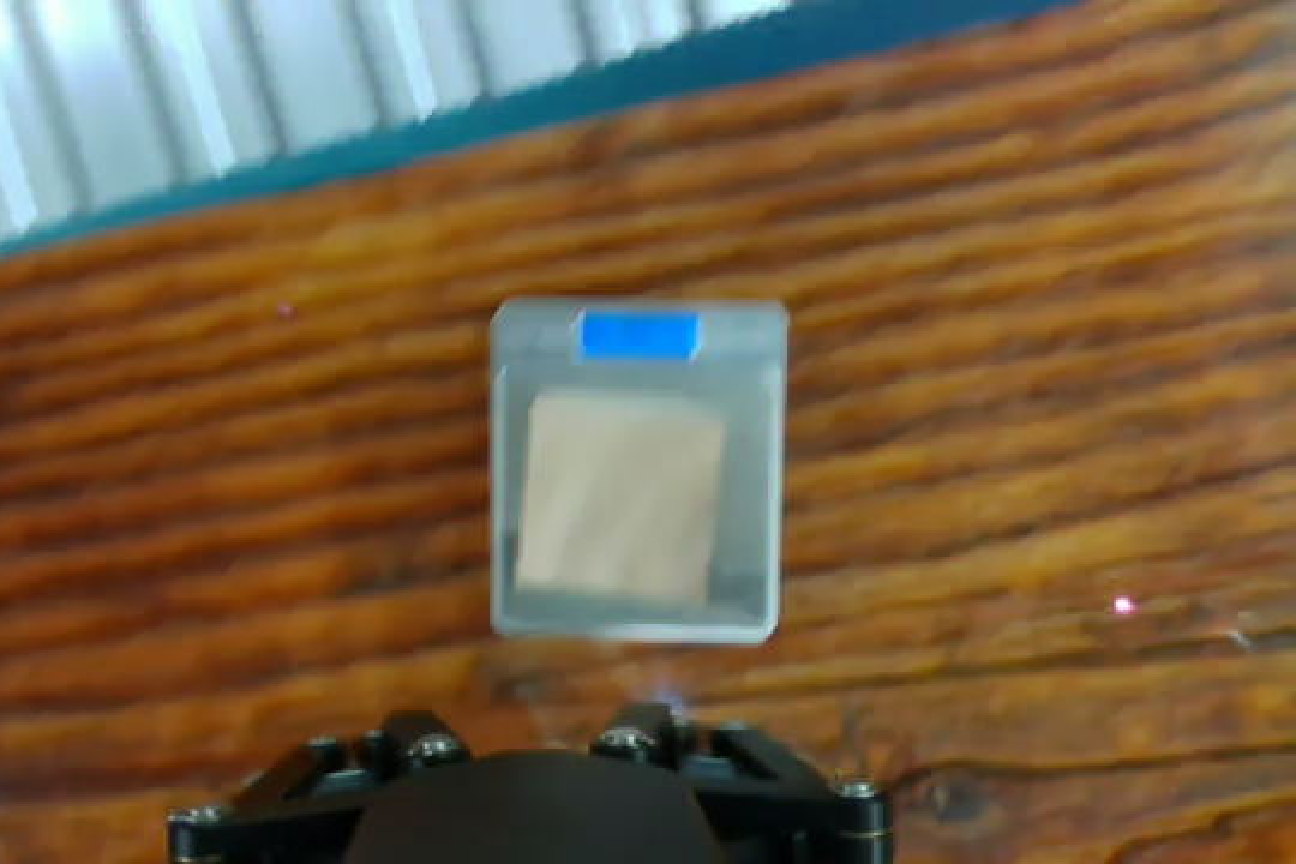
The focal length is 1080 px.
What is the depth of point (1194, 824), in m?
0.41
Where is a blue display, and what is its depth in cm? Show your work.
Position in the image: (620, 334)
Edges: (579, 337), (699, 337)
Size in the image = 699 − 579 = 120 px
True size ≈ 4.4 cm
Distance = focal length × true size / size in the image = 1080 × 4.4 / 120 = 39.6 cm
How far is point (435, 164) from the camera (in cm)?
39.9
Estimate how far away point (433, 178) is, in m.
0.40
